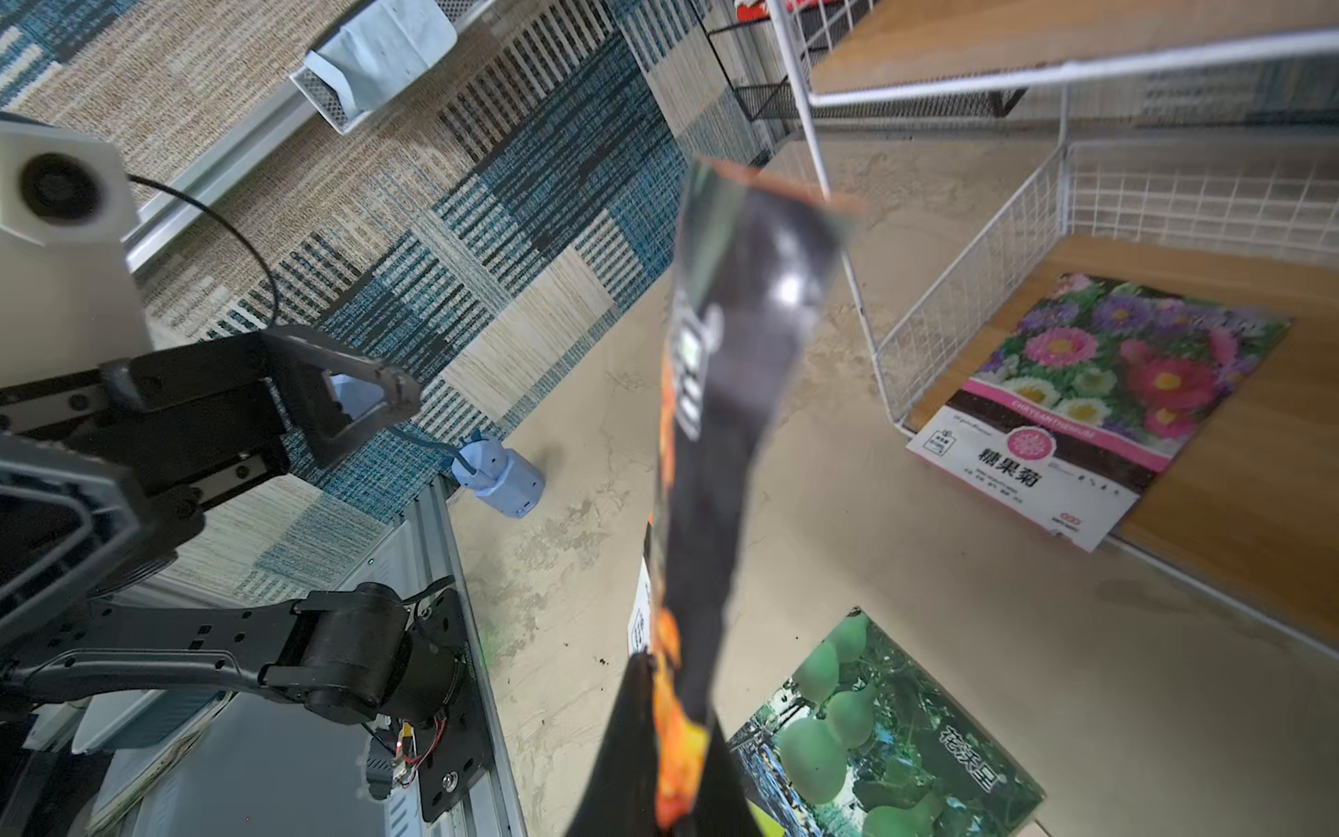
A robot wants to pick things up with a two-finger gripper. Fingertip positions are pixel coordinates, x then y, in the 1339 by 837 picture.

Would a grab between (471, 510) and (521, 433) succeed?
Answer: No

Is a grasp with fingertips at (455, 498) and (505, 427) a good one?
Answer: Yes

